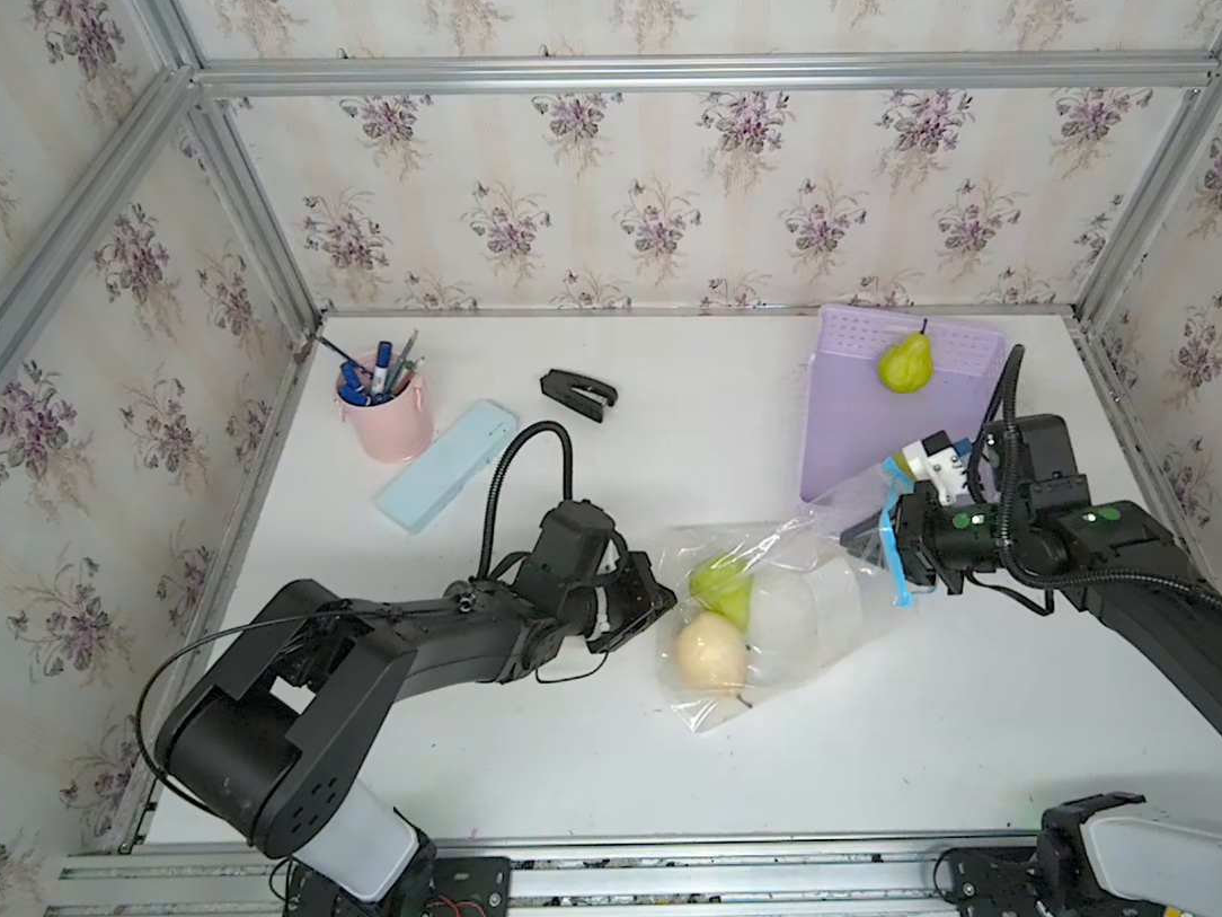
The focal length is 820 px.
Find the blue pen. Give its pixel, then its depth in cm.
(384, 350), 101.7 cm
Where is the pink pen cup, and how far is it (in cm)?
(400, 428), 102.8 cm
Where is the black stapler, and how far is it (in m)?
(561, 387), 1.117 m
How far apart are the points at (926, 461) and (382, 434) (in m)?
0.661
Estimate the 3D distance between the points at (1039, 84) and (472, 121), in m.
0.704
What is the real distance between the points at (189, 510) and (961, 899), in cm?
92.5
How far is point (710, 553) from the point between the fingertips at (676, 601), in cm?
6.5
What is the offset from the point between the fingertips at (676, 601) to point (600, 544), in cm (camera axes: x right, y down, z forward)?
-6.9, -9.2, -15.8
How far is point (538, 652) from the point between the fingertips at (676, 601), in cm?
24.6
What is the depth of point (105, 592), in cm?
82.8
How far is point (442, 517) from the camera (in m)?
0.999
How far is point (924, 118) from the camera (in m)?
1.054
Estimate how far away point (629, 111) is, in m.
1.033
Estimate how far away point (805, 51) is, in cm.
98.1
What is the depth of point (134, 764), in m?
0.863
